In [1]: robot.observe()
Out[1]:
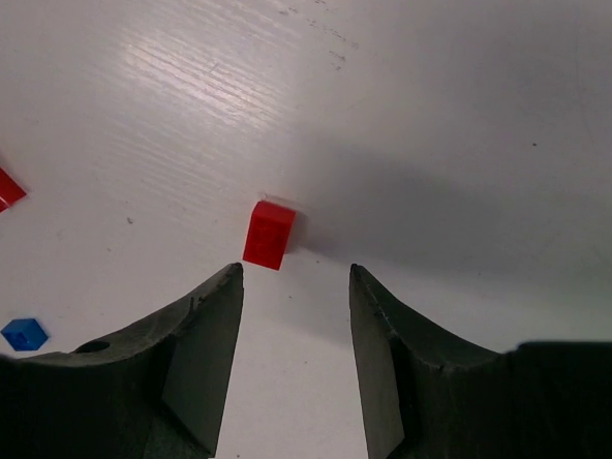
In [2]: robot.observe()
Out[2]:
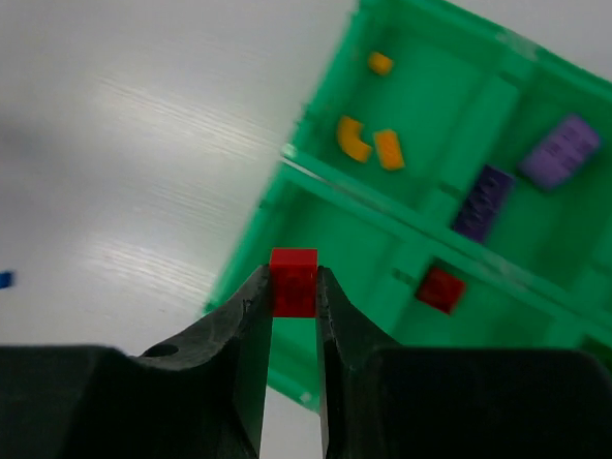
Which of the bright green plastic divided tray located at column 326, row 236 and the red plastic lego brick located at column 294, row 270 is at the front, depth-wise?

The red plastic lego brick

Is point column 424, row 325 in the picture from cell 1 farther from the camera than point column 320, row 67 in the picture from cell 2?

No

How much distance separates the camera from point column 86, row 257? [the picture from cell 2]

Around 15.7 inches

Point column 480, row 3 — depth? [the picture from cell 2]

Around 13.9 inches

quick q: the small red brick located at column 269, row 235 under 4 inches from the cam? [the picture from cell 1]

No

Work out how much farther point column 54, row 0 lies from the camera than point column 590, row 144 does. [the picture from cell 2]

Around 2.7 inches

